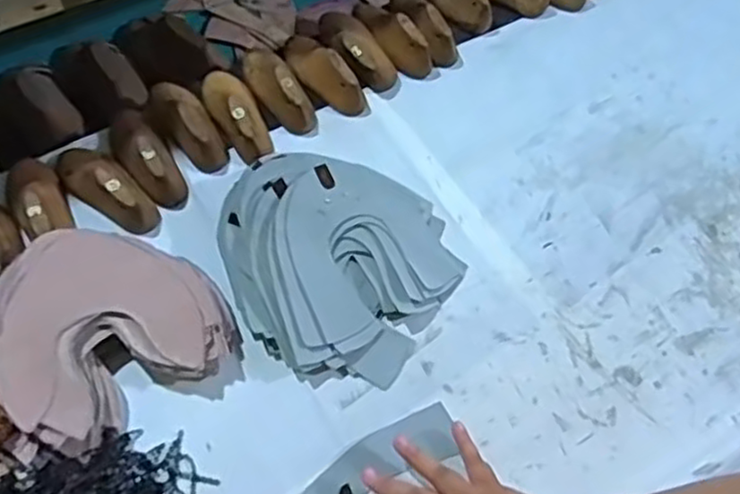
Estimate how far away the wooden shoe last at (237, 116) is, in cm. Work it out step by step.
Edge pixels: (210, 72), (267, 156)
True span: about 11.5 cm
Span in the image = sqrt((267 - 210)^2 + (156 - 72)^2) = 102 px
Focal length: about 700 px
Distance = focal length * true span / span in the image = 700 * 11.5 / 102 = 78.9 cm
